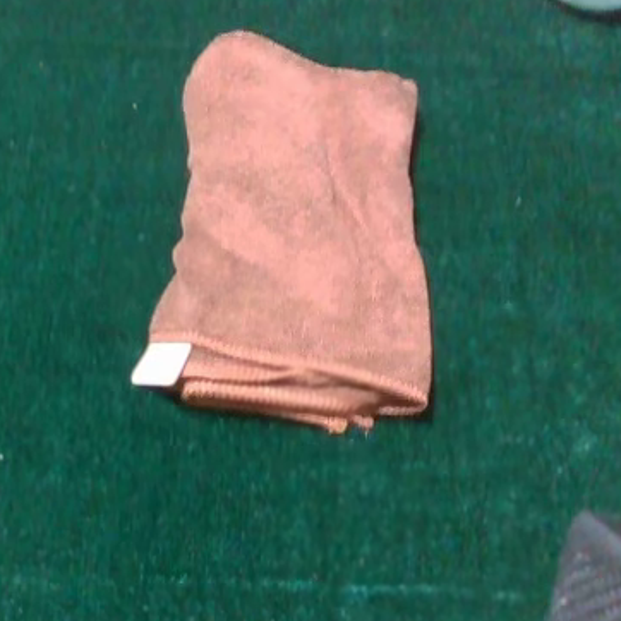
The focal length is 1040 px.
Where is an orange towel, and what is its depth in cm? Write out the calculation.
Location: (299, 301)
Opposite edges: (183, 216), (417, 250)
Size in the image = √((417 - 183)² + (250 - 216)²) = 236 px
Actual size ≈ 10.3 cm
Depth = focal length · actual size / size in the image = 1040 · 10.3 / 236 = 45.4 cm
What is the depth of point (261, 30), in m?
0.53
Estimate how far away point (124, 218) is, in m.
0.47
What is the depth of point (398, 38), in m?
0.53
